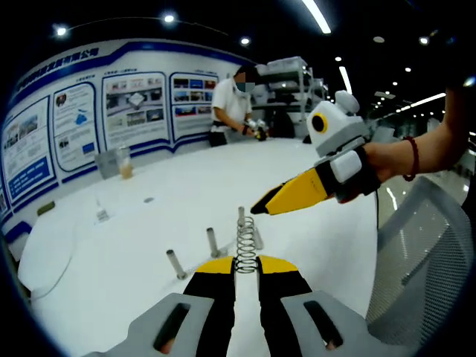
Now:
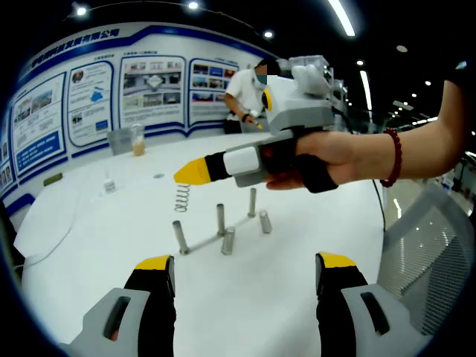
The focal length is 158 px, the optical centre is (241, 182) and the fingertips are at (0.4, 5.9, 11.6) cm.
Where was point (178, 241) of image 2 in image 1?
[174, 268]
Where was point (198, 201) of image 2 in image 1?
[188, 227]
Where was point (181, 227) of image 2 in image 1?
[175, 256]
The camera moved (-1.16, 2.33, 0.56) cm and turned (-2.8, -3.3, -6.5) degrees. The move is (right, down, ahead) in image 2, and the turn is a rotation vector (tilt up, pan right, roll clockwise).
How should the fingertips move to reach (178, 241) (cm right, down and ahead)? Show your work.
Match in image 1: (174, 268)
Lens distortion: too large to triangulate
Depth ~ 19.8 cm
Right of the camera ~ -8.9 cm
Down from the camera ~ 8.3 cm
From the fingertips = (right, down, depth) - fingertips = (-8.9, 8.3, 19.8) - (0.4, 5.9, 11.6) = (-9.3, 2.4, 8.2) cm
Would closing now pinch that exact spot? no
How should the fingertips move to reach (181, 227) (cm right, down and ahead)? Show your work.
Match in image 1: (175, 256)
Lens distortion: too large to triangulate
Depth ~ 19.2 cm
Right of the camera ~ -8.0 cm
Down from the camera ~ 6.1 cm
From the fingertips = (right, down, depth) - fingertips = (-8.0, 6.1, 19.2) - (0.4, 5.9, 11.6) = (-8.4, 0.2, 7.6) cm
Would closing now pinch that exact spot? no
